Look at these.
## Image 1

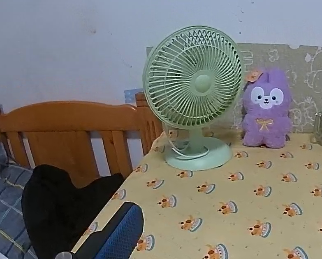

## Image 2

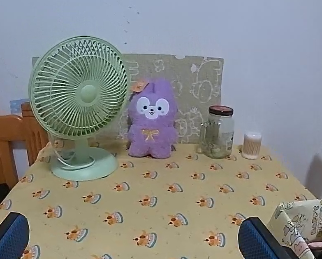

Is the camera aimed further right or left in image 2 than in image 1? right
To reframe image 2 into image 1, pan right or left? left
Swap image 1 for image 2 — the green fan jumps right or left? left
